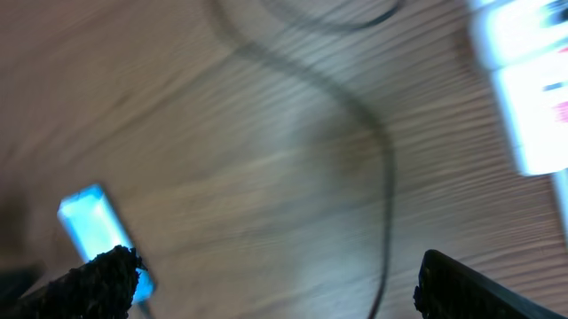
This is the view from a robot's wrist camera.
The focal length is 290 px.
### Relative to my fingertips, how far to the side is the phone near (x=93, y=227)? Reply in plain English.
Measured sideways from the fingers, the position of the phone near (x=93, y=227) is 24.4 centimetres to the left.

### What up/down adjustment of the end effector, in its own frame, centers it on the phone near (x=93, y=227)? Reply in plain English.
In the gripper's own frame, the vertical correction needed to align with the phone near (x=93, y=227) is 16.4 centimetres down.

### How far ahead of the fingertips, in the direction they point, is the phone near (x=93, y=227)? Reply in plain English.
In the pointing direction, the distance still to close between the jaws and the phone near (x=93, y=227) is 22.5 centimetres.

